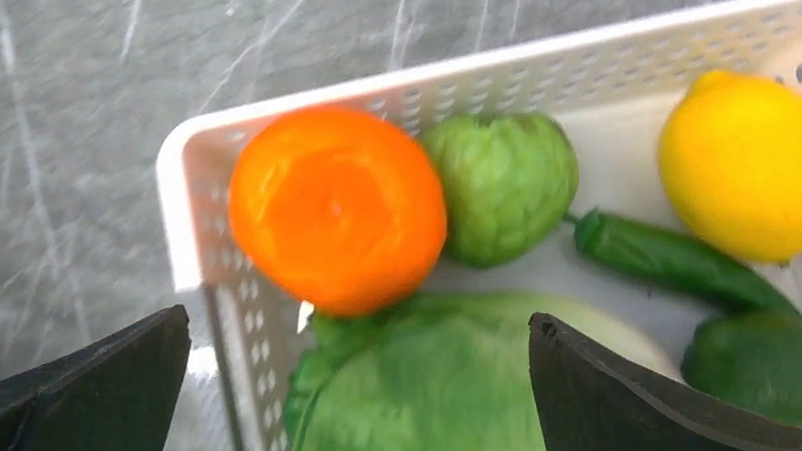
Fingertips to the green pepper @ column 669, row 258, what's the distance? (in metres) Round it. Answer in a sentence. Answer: The distance separating the green pepper @ column 669, row 258 from the fingertips is 0.19 m.
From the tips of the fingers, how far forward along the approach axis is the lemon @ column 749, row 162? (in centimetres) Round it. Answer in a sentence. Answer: The axial distance from the jaws to the lemon @ column 749, row 162 is 10 cm.
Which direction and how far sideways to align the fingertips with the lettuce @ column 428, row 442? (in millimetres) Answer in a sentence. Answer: In the left-right direction, the lettuce @ column 428, row 442 is displaced from the claw by 23 mm right.
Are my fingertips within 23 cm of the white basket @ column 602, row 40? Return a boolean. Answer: true
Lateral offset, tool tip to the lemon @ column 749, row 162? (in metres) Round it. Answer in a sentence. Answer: For the fingers to line up with the lemon @ column 749, row 162, the hand should shift 0.16 m right.
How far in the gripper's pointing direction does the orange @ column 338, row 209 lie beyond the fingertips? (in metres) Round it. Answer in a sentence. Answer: The orange @ column 338, row 209 lies ahead of the gripper tips, along the gripper axis, by 0.06 m.
